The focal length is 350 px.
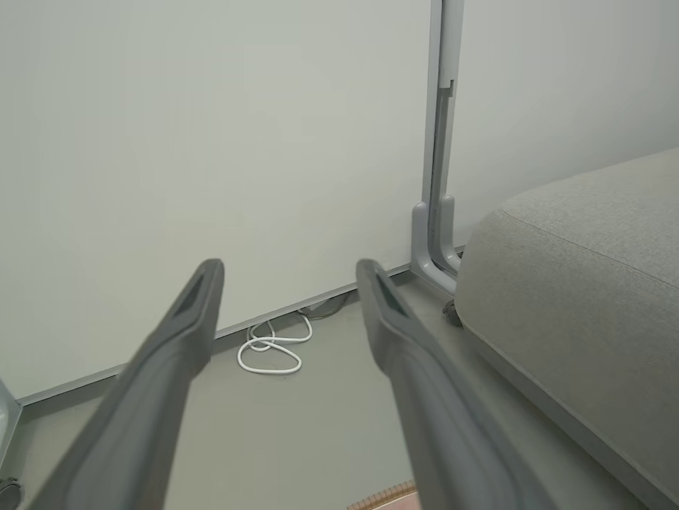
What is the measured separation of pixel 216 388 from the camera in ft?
2.30

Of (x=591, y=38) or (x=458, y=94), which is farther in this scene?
(x=591, y=38)

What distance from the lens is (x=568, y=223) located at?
492mm

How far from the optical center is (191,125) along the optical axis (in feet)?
1.76

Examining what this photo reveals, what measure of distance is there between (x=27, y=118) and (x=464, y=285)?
0.74 m

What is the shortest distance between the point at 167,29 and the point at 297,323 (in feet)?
2.14

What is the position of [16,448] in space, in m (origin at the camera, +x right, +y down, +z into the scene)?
(-0.620, 0.376, 0.585)

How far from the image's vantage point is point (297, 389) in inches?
27.25

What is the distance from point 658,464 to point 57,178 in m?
0.86

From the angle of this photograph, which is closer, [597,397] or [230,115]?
[597,397]

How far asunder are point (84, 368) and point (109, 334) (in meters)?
0.09

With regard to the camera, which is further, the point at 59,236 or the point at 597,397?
the point at 59,236

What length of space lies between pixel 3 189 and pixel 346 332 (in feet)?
2.29

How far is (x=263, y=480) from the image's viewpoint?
547 mm

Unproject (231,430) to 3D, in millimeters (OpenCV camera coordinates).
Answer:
(-197, 323, 621)

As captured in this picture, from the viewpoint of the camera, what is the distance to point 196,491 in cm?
53.1

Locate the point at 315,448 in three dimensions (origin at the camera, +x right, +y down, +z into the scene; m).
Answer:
(-0.040, 0.329, 0.592)

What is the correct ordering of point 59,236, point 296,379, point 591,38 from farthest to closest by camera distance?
point 591,38 → point 296,379 → point 59,236

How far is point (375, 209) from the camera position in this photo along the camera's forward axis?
2.590 ft

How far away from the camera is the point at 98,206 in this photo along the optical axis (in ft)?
1.72

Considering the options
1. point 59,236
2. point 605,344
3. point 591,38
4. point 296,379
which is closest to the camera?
point 605,344

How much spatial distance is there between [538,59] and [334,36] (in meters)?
0.52

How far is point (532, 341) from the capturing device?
52.5 centimetres
